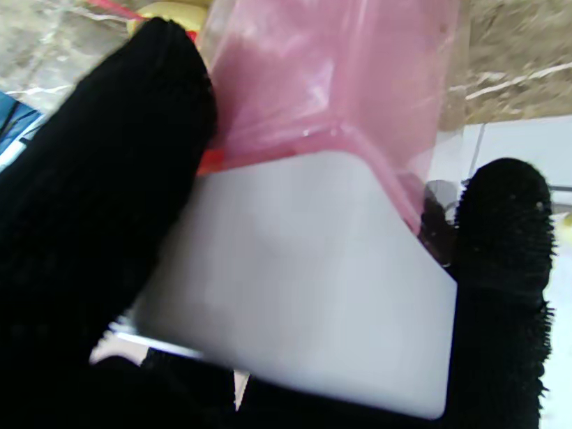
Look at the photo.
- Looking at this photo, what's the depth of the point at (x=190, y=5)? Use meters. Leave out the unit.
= 0.364
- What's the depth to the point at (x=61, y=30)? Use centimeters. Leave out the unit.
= 45.6
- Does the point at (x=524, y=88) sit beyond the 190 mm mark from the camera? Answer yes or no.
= Yes.
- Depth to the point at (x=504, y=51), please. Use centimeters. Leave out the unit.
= 32.3
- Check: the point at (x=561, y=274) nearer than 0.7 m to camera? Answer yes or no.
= Yes.
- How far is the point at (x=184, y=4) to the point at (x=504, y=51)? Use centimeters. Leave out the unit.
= 28.6
